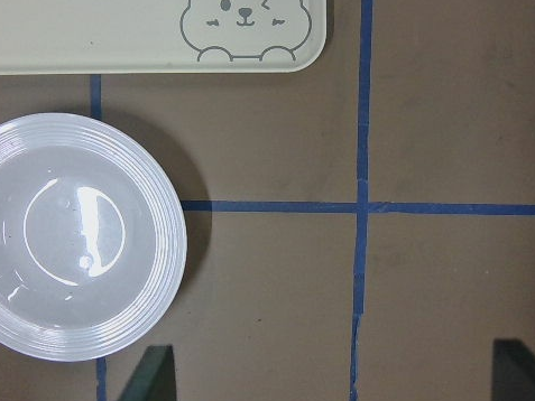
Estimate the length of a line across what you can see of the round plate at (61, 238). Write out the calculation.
Actual size ≈ 22.3 cm
Edges: (61, 114), (61, 360)
Size in pixels = 360 - 114 = 246 px
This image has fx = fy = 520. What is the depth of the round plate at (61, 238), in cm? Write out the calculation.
Depth = focal length * actual size / size in pixels = 520 * 22.3 / 246 = 47.1 cm
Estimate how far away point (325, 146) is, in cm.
47.6
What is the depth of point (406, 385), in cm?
50.2
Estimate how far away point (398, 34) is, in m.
0.464
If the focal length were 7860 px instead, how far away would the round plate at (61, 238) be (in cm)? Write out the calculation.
Depth = focal length * actual size / size in pixels = 7860 * 22.3 / 246 = 712.5 cm
